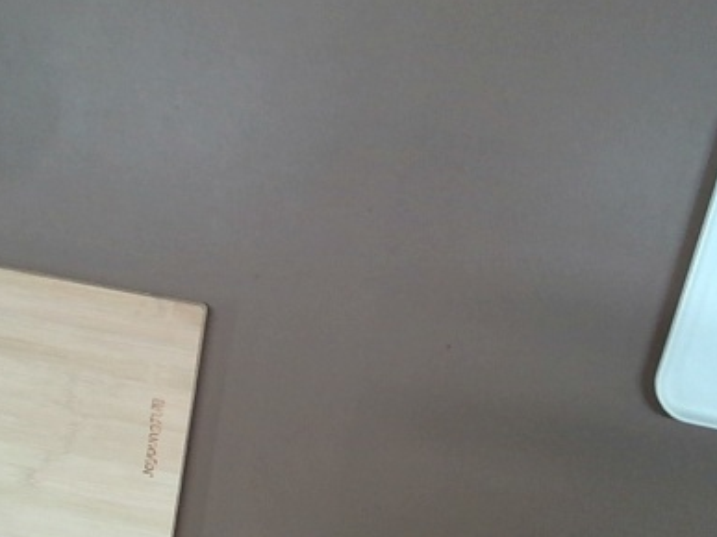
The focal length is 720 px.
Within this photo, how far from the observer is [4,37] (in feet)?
1.87

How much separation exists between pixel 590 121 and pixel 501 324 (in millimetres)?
174

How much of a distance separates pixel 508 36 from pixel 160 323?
0.36 m

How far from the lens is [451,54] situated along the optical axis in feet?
1.88

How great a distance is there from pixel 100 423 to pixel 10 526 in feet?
0.43

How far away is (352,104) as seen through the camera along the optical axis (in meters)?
0.58

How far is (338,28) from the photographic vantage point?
0.57 meters

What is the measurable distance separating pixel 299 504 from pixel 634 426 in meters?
0.29

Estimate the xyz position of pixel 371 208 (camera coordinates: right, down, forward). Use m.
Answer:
(0.010, -0.048, 0.585)

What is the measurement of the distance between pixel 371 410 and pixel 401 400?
0.03 meters

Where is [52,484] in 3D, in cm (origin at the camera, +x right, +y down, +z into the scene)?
(-26.4, 18.6, 59.3)

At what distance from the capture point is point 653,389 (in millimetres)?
600

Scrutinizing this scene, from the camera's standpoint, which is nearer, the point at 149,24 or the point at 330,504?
the point at 149,24

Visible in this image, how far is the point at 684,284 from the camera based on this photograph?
0.59 metres

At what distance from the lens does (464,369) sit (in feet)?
1.96

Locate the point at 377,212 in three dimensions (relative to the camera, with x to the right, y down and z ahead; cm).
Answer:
(1.4, -4.5, 58.5)

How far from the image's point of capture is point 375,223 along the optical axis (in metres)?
0.59

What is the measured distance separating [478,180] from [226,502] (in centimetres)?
34.5

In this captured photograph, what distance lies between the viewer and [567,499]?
0.61 meters
